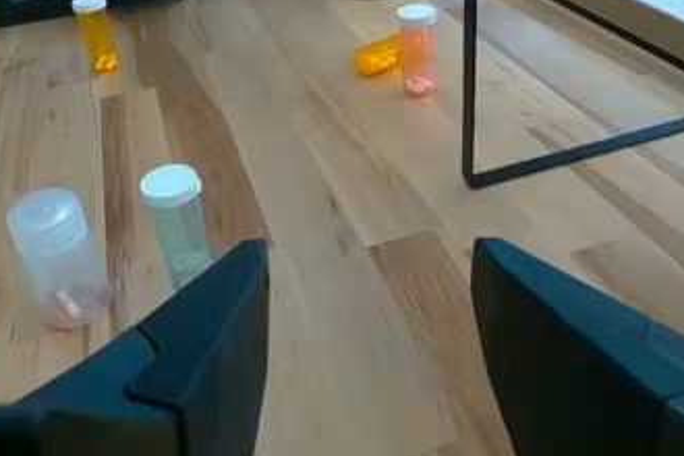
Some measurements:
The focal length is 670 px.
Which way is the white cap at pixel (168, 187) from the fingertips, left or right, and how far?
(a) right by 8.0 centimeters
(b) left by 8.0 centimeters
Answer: (b)
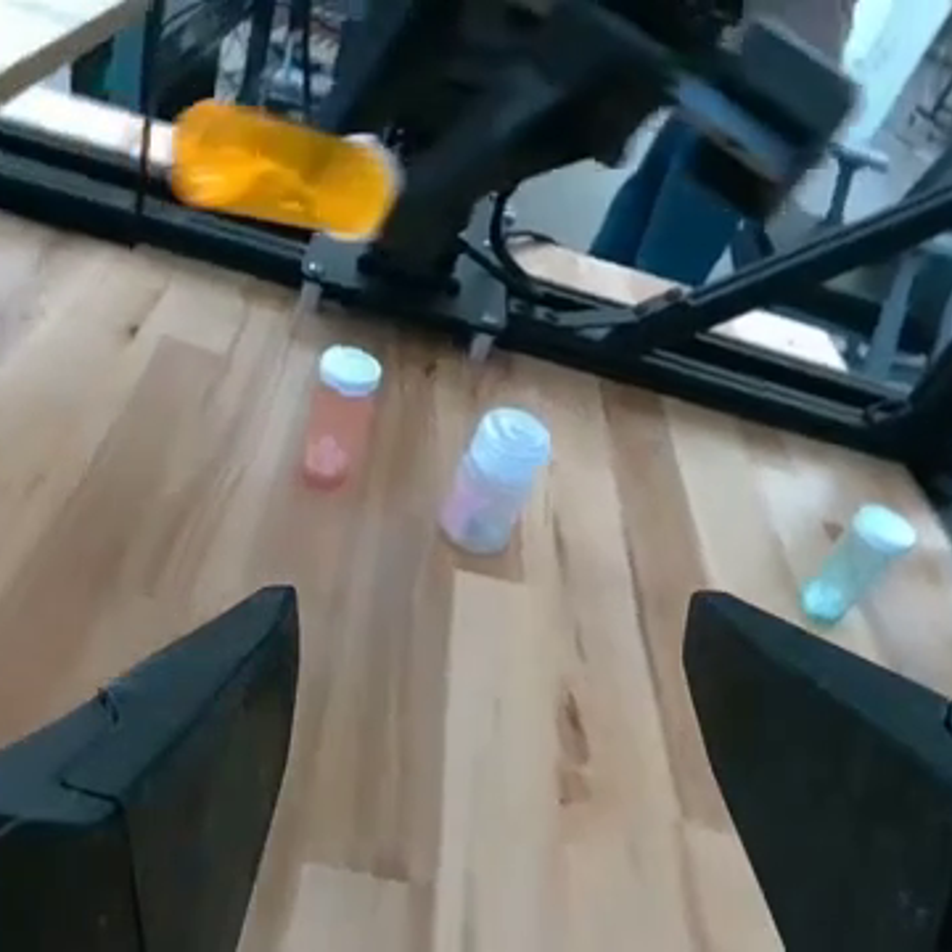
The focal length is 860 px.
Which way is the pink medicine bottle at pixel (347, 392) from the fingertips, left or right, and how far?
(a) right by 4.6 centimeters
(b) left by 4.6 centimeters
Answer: (b)
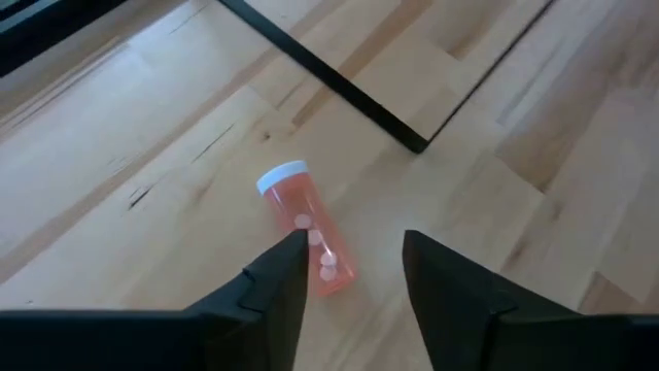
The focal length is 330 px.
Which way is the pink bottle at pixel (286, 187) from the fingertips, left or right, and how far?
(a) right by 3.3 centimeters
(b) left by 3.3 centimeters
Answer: (b)
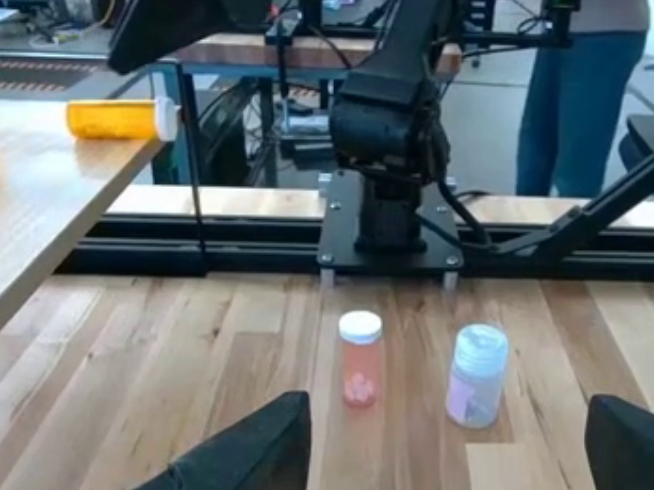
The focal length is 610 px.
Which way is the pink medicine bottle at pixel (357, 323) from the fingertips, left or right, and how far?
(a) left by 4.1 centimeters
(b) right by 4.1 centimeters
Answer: (a)
